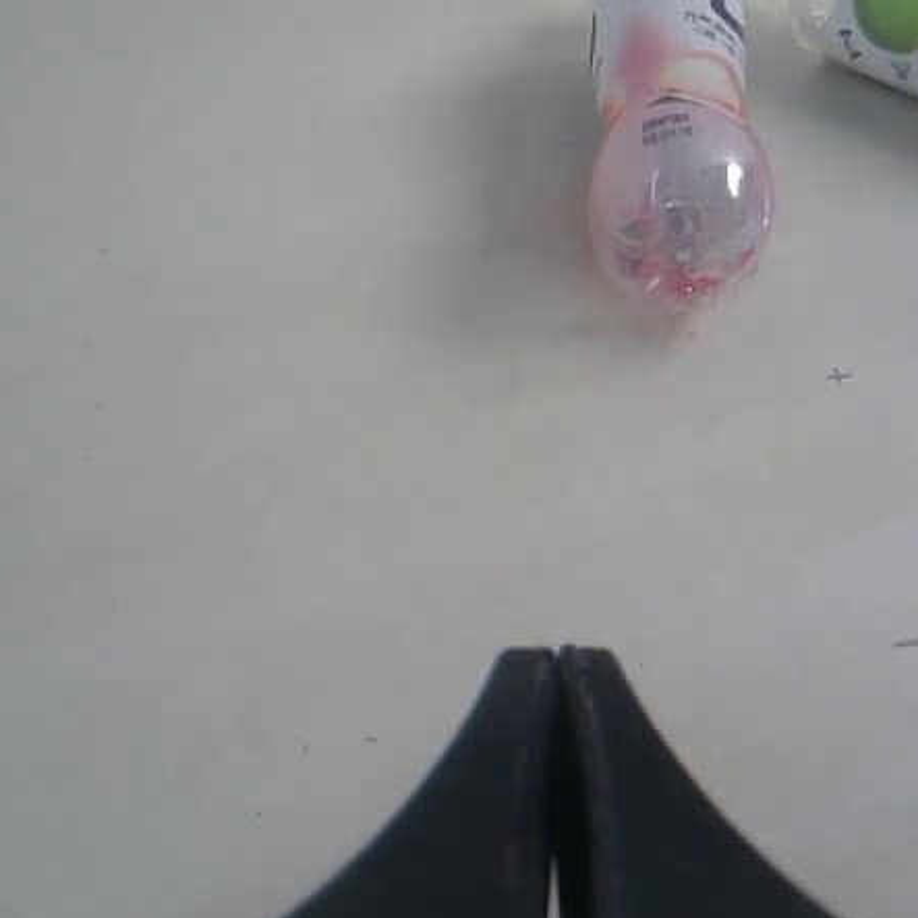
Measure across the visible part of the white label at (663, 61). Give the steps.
Actual size ≈ 6.0 cm
Edges: (591, 61), (744, 61)
Size in pixels = 744 - 591 = 153 px
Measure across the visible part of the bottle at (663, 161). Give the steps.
Actual size ≈ 5.9 cm
Edges: (595, 161), (765, 161)
Size in pixels = 765 - 595 = 170 px
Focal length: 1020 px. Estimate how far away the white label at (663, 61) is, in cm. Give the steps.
Distance from the camera = focal length · actual size / size in pixels = 1020 · 6.0 / 153 = 40.0 cm
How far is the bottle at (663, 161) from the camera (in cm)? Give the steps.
Distance from the camera = focal length · actual size / size in pixels = 1020 · 5.9 / 170 = 35.4 cm
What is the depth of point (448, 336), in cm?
37.2
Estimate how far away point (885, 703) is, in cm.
29.9
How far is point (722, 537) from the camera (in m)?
0.329
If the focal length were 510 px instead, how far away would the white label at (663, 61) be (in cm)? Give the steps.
Distance from the camera = focal length · actual size / size in pixels = 510 · 6.0 / 153 = 20.0 cm
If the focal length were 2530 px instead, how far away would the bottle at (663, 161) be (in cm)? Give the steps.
Distance from the camera = focal length · actual size / size in pixels = 2530 · 5.9 / 170 = 87.8 cm
